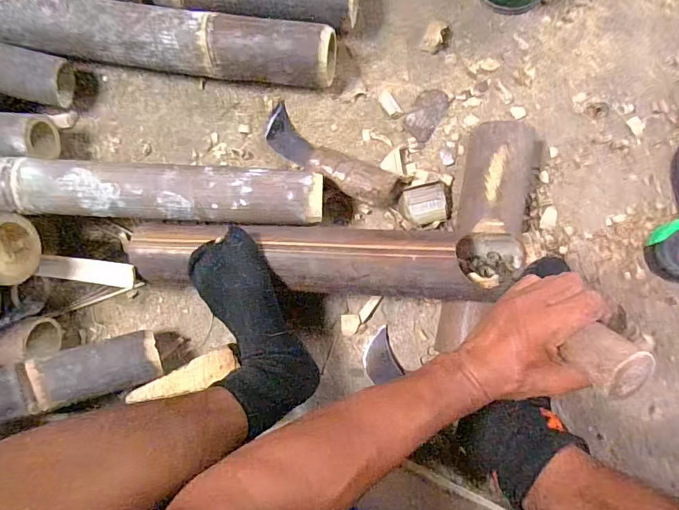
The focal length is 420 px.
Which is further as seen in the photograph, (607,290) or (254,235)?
(607,290)

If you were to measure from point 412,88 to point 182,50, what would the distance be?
295 mm

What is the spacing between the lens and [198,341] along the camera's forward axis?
587mm

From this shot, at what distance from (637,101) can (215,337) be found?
2.095ft

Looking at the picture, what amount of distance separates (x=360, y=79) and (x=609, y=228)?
38.0 centimetres

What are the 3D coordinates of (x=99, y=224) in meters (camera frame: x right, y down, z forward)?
(-0.323, -0.040, 0.566)

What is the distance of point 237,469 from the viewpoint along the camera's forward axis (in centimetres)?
26.8

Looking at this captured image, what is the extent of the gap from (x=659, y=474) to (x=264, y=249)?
577 millimetres

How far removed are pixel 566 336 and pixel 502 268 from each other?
0.183 meters

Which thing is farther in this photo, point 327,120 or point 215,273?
point 327,120

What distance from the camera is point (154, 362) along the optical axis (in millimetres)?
522

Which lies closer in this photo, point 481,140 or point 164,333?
point 481,140

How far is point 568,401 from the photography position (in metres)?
0.548

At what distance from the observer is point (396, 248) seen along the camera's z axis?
1.529ft

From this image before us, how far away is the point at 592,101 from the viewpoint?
1.829ft

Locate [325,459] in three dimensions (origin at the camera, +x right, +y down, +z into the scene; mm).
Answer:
(-10, 144, 288)

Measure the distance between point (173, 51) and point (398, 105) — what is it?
0.292 metres

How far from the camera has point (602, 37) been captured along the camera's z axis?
562 millimetres

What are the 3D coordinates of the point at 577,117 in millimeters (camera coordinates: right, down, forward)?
(308, -177, 561)

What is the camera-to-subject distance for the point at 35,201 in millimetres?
501

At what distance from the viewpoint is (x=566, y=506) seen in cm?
29.8
